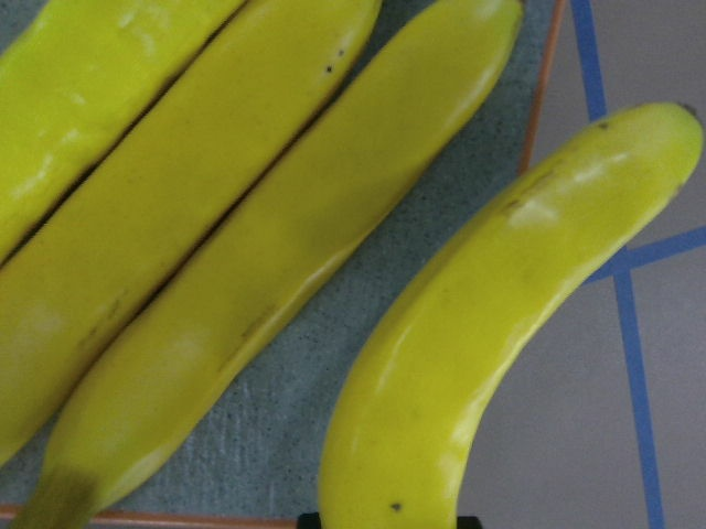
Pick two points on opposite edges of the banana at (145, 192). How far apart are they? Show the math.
Real size ≈ 3.4 cm
Edge pixels: (107, 159), (198, 238)
Size in pixels = sqrt((198 - 107)^2 + (238 - 159)^2) = 121 px
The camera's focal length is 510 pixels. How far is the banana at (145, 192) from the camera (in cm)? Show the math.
Distance from the camera = focal length * real size / size in pixels = 510 * 3.4 / 121 = 14.3 cm
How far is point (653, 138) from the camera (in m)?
0.137
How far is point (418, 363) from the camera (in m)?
0.125
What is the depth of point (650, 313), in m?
0.271
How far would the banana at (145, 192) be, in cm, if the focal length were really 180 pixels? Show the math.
Distance from the camera = focal length * real size / size in pixels = 180 * 3.4 / 121 = 5.1 cm
